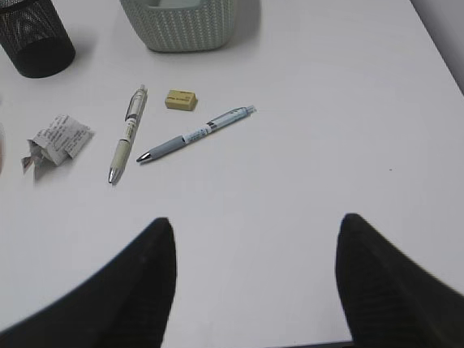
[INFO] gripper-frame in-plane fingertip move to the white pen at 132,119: 135 millimetres left and 69 millimetres down.
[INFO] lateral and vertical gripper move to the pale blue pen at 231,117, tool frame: 23 millimetres left and 65 millimetres down.
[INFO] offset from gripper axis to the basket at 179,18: 85 millimetres left and 33 millimetres up.
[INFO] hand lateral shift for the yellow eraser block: 84 millimetres left.
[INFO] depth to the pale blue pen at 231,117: 449 millimetres.
